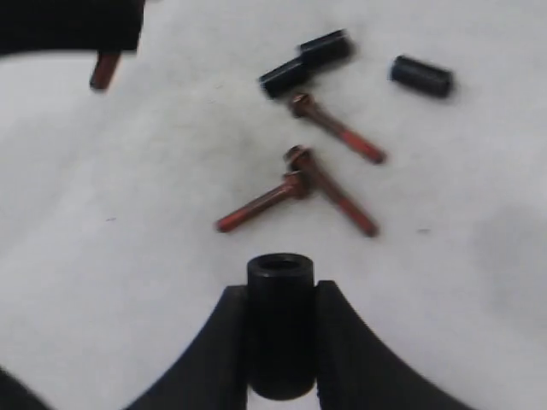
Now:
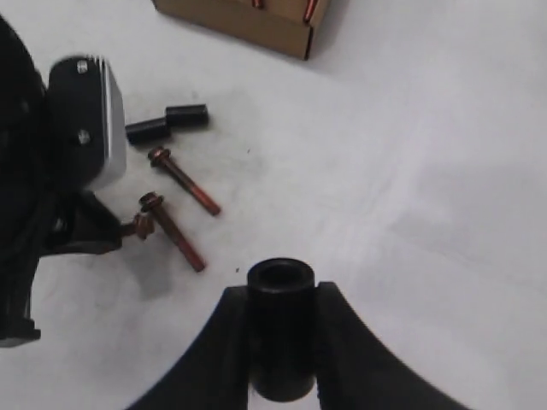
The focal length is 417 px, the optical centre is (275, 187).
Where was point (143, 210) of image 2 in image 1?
[292, 169]
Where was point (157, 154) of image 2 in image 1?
[296, 100]
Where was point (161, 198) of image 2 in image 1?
[307, 152]
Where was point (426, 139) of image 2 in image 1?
out of view
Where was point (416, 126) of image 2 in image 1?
out of view
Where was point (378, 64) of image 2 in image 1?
out of view
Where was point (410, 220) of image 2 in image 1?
out of view
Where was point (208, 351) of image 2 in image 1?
on the gripper
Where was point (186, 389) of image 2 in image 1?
on the gripper
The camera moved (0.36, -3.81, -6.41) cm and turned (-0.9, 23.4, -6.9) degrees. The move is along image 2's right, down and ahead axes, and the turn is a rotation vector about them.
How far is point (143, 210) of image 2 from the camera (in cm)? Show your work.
In image 1: (292, 169)
Lens distortion: small
Without the rotation = (292, 169) rotated by (0.9, -23.4, 6.9) degrees = (117, 152)
Disparity in y = 152 - 210 = -58 px
Pixels from centre = 152 - 187 = -35 px
Depth = (focal length × move down - pixels from centre × move ahead) / disparity = (417 × (-3.81) - (-35) × (-6.41)) / (-58) = (-1588.77 - 224.35) / (-58) = -1813.12 / (-58) = 31.3 cm
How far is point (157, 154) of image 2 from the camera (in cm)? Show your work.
In image 1: (296, 100)
Lens distortion: small
Without the rotation = (296, 100) rotated by (0.9, -23.4, 6.9) degrees = (131, 80)
Disparity in y = 80 - 154 = -74 px
Pixels from centre = 80 - 187 = -107 px
Depth = (focal length × move down - pixels from centre × move ahead) / disparity = (417 × (-3.81) - (-107) × (-6.41)) / (-74) = (-1588.77 - 685.87) / (-74) = -2274.64 / (-74) = 30.7 cm
